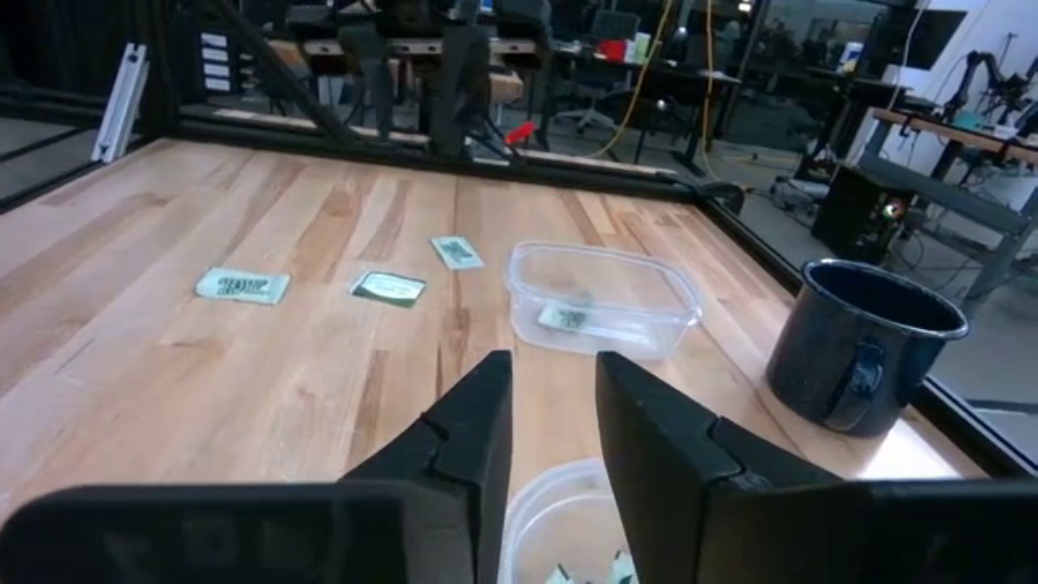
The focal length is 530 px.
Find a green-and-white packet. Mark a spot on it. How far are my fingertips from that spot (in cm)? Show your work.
Where the fingertips would meet: at (565, 383), depth: about 10.9 cm
Green-and-white packet: at (224, 284), depth: about 39.5 cm
Ahead = object depth - fingertip depth = 39.5 - 10.9 = 28.6 cm
Right of the fingertips: about -22.7 cm
Down from the fingertips: about -2.5 cm
Total distance = sqrt(ahead^2 + right^2 + down^2) = sqrt(28.6^2 + (-22.7)^2 + (-2.5)^2) = 36.6 cm
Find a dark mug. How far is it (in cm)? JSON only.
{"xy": [870, 330], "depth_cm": 31.6}
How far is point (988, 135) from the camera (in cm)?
264.0
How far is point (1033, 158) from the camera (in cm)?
232.8
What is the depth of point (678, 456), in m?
0.069
